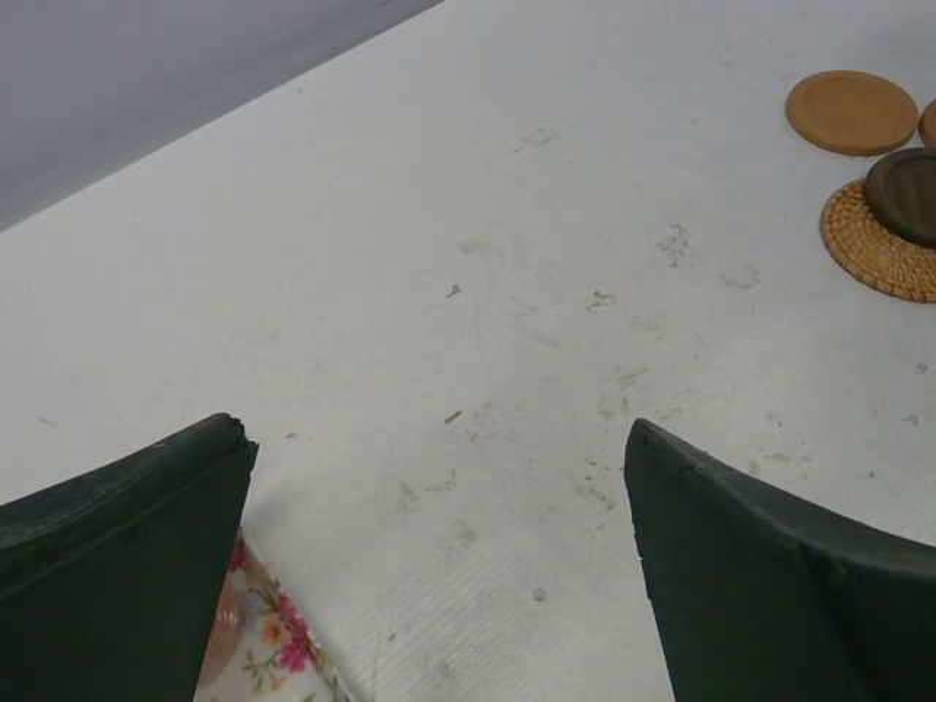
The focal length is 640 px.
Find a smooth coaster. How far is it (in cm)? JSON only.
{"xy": [850, 110], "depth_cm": 47.0}
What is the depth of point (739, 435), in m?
0.352
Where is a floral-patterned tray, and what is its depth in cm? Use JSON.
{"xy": [263, 664], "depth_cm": 31.0}
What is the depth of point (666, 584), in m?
0.118
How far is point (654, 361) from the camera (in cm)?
38.1
